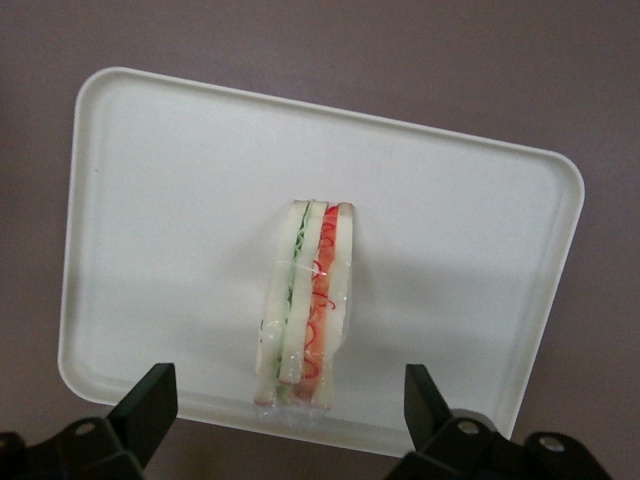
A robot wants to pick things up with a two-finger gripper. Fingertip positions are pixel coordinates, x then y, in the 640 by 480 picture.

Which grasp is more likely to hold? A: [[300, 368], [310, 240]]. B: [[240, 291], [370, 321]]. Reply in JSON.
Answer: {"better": "B", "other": "finger_hits_object"}

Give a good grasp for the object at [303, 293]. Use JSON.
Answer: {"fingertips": [[251, 289], [363, 305]]}

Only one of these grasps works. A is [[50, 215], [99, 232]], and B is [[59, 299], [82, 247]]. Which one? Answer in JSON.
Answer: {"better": "A", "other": "slips"}

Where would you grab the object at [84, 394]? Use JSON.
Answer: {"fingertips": [[54, 260], [88, 263]]}

